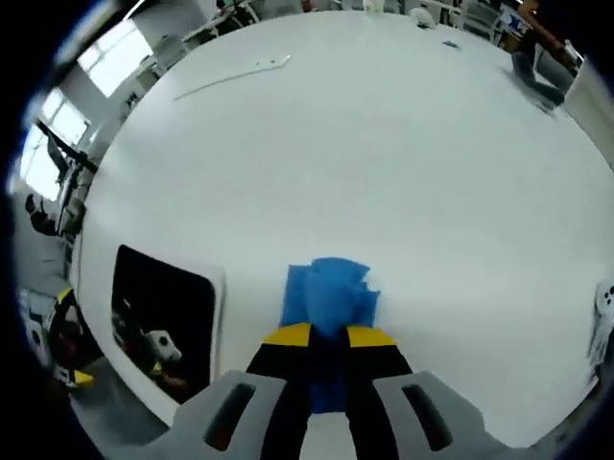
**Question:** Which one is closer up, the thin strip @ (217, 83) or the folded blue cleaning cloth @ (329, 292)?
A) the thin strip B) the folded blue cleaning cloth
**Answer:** B) the folded blue cleaning cloth

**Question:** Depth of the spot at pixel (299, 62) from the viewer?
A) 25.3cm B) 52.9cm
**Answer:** A) 25.3cm

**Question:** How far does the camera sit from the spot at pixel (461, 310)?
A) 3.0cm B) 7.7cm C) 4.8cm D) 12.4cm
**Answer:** D) 12.4cm

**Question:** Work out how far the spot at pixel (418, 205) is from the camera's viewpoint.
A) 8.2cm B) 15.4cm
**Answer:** B) 15.4cm

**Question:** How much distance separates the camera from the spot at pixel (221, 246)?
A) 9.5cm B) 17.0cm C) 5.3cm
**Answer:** B) 17.0cm

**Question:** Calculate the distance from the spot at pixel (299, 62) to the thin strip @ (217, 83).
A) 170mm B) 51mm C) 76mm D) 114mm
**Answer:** A) 170mm

